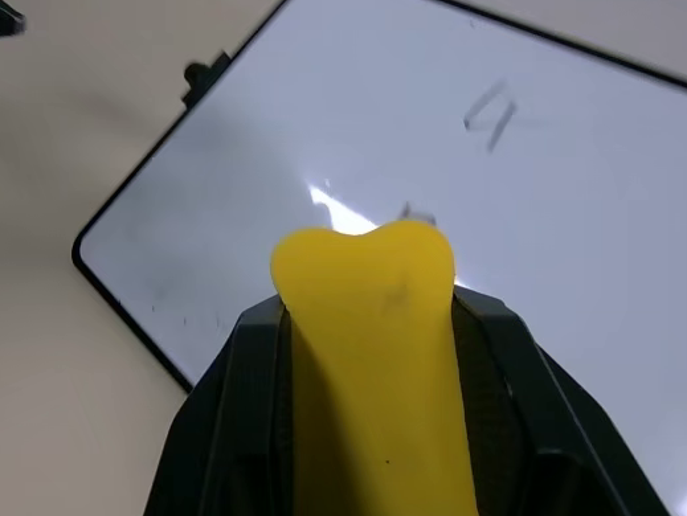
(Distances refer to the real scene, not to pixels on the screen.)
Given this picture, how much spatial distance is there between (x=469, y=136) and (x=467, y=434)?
0.494 feet

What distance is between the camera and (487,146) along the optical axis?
208mm

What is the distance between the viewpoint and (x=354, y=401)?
8.6 centimetres

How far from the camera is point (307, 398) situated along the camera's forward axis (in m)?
0.087

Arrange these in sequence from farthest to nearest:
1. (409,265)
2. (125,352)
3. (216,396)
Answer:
(125,352) → (409,265) → (216,396)

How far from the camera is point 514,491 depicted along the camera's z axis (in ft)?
0.216

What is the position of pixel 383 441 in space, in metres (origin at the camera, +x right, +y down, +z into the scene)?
(0.006, 0.030, 0.084)

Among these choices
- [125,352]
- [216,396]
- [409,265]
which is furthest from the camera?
[125,352]

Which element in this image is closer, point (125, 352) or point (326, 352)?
point (326, 352)

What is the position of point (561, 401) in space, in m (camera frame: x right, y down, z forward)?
(0.028, 0.018, 0.067)

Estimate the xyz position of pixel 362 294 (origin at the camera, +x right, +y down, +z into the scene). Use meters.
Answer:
(0.003, 0.006, 0.093)

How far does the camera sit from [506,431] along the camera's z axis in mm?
68

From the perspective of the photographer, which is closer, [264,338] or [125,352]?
[264,338]

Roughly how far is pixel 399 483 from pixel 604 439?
32mm

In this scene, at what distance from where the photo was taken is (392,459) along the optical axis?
0.083 metres

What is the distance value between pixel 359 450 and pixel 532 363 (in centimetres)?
3.1

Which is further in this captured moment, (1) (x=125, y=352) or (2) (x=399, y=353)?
(1) (x=125, y=352)

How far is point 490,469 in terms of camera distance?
7.3cm

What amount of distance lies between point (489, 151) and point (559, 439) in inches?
6.32

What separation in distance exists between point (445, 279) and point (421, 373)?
0.017m

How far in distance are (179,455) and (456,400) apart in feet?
0.150

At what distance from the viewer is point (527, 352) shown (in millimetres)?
74

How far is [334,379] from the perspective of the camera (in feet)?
0.288
